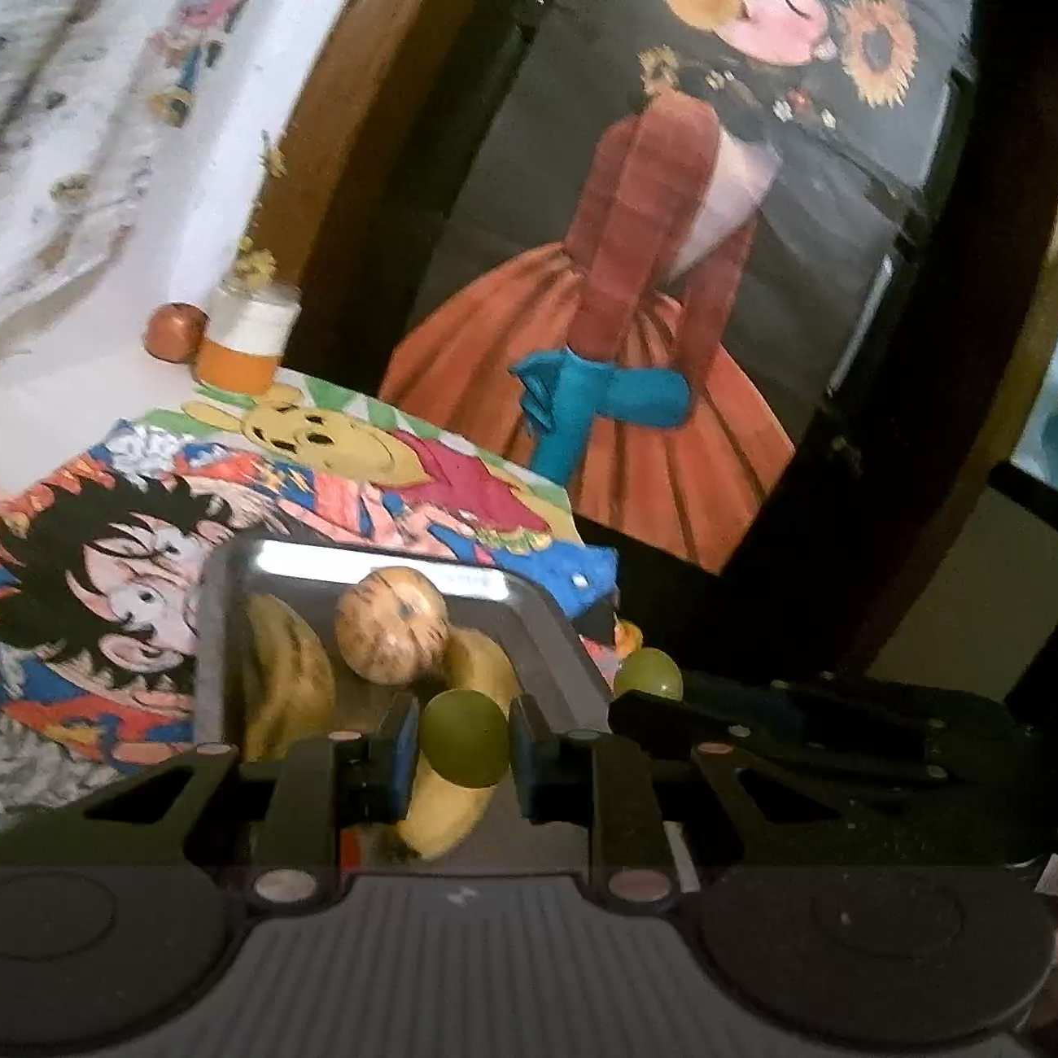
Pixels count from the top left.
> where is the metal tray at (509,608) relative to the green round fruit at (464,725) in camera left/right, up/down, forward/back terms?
right by 2.8 cm / up by 1.4 cm / forward by 21.8 cm
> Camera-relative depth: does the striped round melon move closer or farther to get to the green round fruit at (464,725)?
closer
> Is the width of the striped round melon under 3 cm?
no
